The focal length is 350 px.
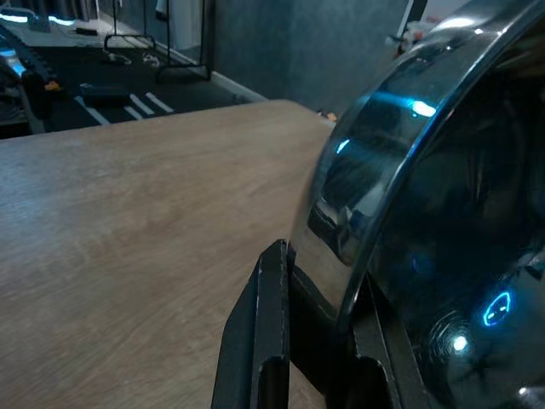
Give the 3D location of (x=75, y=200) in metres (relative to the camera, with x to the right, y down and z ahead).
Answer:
(-0.201, -0.002, 0.341)

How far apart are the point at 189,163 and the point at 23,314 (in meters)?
0.251

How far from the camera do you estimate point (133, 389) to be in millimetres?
209

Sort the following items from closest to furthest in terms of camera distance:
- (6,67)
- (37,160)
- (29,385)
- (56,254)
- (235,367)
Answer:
(235,367)
(29,385)
(56,254)
(37,160)
(6,67)

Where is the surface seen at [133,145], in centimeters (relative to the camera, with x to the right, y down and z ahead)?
(-18.7, -7.5, 44.7)

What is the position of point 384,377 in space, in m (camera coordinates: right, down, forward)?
(0.019, 0.031, 0.061)

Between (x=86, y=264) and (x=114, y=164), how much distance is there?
0.159 meters

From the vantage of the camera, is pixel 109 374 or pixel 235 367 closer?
pixel 235 367

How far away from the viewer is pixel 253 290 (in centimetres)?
7.5

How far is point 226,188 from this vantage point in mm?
409

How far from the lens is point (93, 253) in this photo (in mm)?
293

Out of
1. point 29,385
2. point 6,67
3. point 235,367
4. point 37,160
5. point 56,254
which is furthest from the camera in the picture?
point 6,67

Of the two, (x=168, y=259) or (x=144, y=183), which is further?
(x=144, y=183)

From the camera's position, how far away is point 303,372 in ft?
0.249

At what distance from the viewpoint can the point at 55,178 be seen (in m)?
0.363

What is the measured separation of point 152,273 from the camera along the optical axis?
28.7 cm

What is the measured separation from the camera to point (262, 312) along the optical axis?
0.227 ft

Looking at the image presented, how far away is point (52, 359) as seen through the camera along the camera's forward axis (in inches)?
8.45

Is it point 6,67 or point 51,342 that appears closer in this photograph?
point 51,342

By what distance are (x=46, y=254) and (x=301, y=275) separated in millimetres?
285

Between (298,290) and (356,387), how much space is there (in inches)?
0.86

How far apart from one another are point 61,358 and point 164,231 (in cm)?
13.8

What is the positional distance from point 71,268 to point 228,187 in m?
0.189
